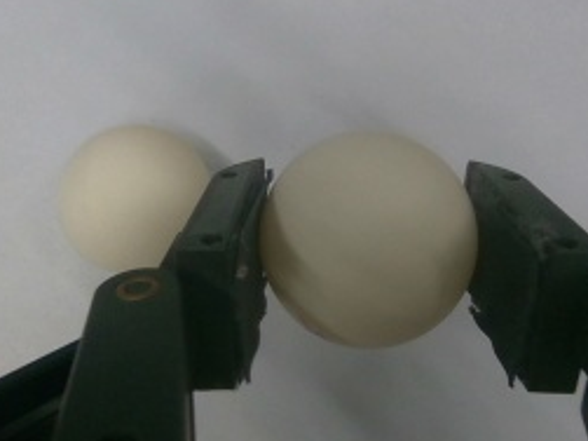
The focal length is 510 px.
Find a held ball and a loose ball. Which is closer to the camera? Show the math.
Held ball: pixel (368, 240), depth ≈ 6.8 cm
Loose ball: pixel (134, 198), depth ≈ 12.0 cm
Depths: 6.8 < 12.0
Answer: held ball
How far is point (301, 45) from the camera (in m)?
0.179
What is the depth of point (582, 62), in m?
0.189
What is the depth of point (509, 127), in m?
0.178
